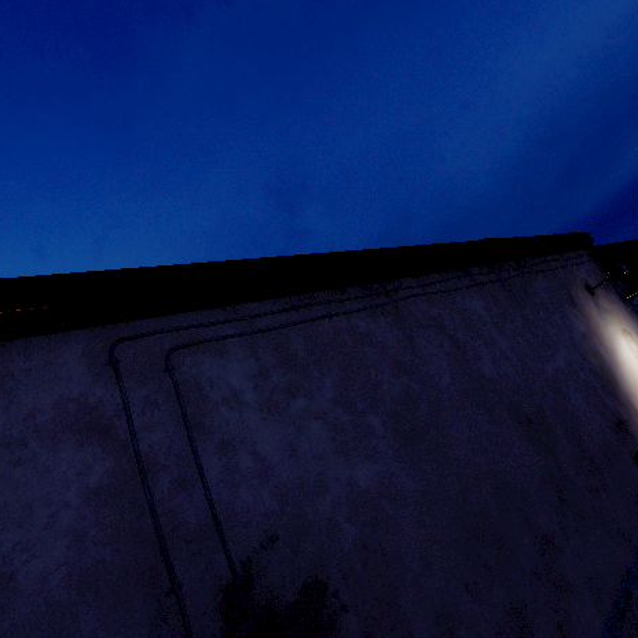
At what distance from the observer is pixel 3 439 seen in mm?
1879

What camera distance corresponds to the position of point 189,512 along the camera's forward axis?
2078mm

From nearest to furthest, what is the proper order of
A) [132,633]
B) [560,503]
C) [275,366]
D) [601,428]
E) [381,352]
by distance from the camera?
[132,633]
[275,366]
[381,352]
[560,503]
[601,428]

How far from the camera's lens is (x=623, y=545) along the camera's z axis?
11.3 feet

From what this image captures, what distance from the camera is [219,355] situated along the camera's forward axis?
249cm

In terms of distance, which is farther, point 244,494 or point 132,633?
point 244,494

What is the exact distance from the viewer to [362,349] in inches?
119

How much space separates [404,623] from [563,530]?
5.23ft

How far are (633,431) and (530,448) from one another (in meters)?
1.84

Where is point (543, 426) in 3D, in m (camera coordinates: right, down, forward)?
(1.91, 0.91, 3.65)

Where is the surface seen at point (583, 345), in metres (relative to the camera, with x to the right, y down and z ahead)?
(2.96, 0.31, 4.71)

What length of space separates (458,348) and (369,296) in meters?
0.92

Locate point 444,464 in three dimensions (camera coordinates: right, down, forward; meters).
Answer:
(0.84, 0.95, 2.93)

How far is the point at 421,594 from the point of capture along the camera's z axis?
243 centimetres

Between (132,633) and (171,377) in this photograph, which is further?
(171,377)

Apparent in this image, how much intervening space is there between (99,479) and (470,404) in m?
2.46

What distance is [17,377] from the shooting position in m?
1.99

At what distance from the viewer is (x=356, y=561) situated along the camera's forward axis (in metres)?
2.34

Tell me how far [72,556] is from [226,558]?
59 centimetres

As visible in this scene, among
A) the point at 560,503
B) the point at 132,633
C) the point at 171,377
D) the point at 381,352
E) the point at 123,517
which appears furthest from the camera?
the point at 560,503

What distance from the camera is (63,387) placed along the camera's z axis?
2060 mm

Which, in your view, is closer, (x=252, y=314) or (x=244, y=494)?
(x=244, y=494)

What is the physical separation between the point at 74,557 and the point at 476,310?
10.9 feet
